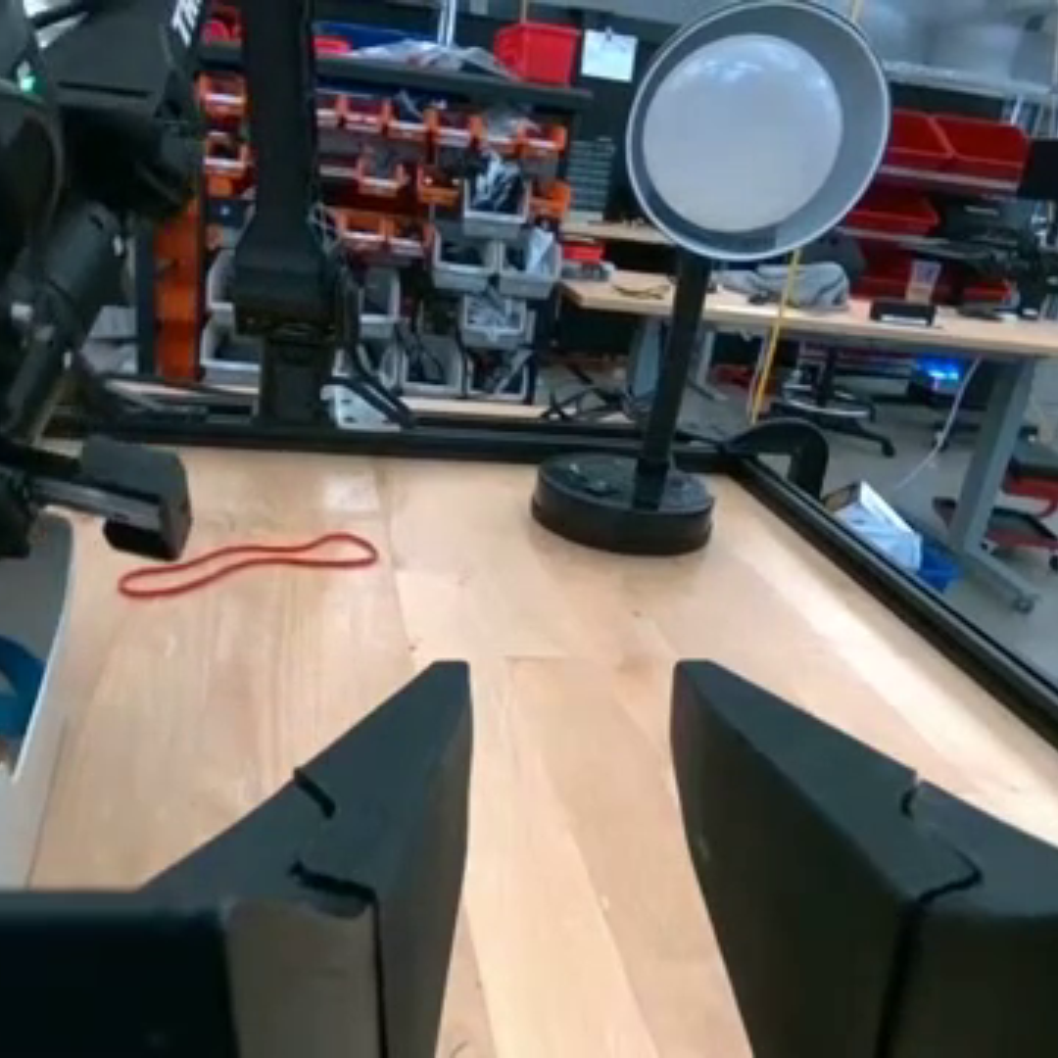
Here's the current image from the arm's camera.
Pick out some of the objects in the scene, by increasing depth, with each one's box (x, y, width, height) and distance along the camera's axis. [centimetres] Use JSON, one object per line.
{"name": "black desk lamp", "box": [532, 0, 358, 555], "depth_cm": 46.0}
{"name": "red storage bin", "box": [494, 21, 85, 64], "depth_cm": 205.2}
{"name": "orange storage bin", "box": [417, 165, 44, 44], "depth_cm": 218.6}
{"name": "orange storage bin", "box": [532, 182, 41, 38], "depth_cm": 219.2}
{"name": "white plastic bin", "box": [432, 235, 71, 59], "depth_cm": 223.6}
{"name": "white plastic bin", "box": [497, 241, 64, 59], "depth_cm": 224.6}
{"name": "white plastic bin", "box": [458, 297, 71, 53], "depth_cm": 231.9}
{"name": "red storage bin", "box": [935, 115, 94, 67], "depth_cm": 380.3}

